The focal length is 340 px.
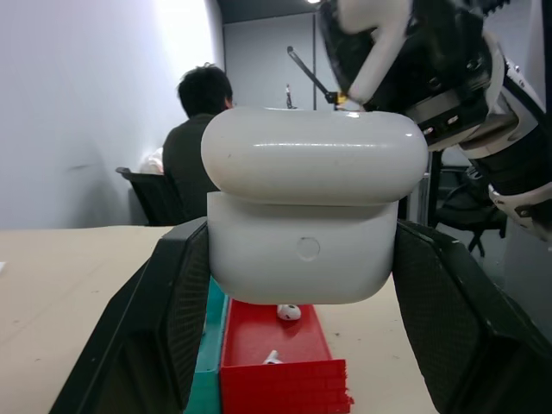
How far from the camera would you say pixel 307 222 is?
0.086 m

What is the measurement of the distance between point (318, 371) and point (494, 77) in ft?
0.589

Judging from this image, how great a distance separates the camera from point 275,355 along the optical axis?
26.1 centimetres

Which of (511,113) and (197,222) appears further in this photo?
(511,113)

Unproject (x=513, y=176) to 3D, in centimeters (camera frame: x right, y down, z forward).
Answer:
(17.9, -2.3, 24.9)

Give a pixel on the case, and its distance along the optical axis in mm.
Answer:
[314, 224], 86 mm

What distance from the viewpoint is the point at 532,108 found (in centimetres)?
20.8

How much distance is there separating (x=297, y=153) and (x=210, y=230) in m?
0.033

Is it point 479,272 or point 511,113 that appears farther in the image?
point 511,113

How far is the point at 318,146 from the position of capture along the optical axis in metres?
0.076

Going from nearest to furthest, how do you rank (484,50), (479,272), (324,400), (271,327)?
(479,272) < (484,50) < (324,400) < (271,327)

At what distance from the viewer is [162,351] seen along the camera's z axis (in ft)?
0.201

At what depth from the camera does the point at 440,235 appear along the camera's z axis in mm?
81

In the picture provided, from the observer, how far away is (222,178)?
80 millimetres

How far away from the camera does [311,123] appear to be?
7.9 centimetres

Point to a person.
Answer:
[200,129]

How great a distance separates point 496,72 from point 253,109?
140 millimetres

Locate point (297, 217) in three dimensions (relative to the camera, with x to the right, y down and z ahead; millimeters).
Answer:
(6, 3, 86)

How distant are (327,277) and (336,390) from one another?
14.4 cm

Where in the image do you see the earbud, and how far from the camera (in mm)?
(290, 312), 320 mm
